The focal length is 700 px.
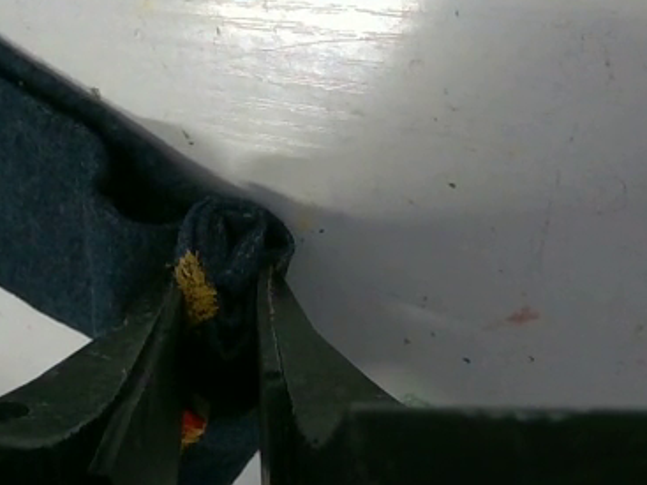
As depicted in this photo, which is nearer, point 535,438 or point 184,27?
point 535,438

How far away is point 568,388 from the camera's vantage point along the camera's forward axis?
0.144 meters

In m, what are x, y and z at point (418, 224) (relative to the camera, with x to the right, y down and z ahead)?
(0.018, -0.004, 0.137)

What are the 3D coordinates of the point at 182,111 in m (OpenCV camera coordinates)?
(-0.031, -0.028, 0.146)

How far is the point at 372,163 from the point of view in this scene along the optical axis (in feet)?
0.437

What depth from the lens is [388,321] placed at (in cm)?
15.5

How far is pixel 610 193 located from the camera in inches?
4.62

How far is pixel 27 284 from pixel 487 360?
12.8 cm

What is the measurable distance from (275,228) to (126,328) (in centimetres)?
5.2

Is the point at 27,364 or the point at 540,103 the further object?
the point at 27,364

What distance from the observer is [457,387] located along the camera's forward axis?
0.516ft

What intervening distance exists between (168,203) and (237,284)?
0.116ft

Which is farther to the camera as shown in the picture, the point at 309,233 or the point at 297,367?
the point at 309,233

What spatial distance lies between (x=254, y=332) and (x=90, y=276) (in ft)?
0.281

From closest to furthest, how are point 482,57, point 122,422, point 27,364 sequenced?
1. point 122,422
2. point 482,57
3. point 27,364

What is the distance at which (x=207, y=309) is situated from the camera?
11.5 cm

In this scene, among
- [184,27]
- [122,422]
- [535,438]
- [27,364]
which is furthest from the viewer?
[27,364]

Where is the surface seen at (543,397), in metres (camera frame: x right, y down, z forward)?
(0.044, 0.031, 0.148)

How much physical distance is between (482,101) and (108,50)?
80 mm

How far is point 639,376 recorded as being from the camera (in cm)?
13.5

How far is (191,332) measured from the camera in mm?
104

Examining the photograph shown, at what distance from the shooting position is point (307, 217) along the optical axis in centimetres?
14.8

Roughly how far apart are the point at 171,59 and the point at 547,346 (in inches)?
3.70
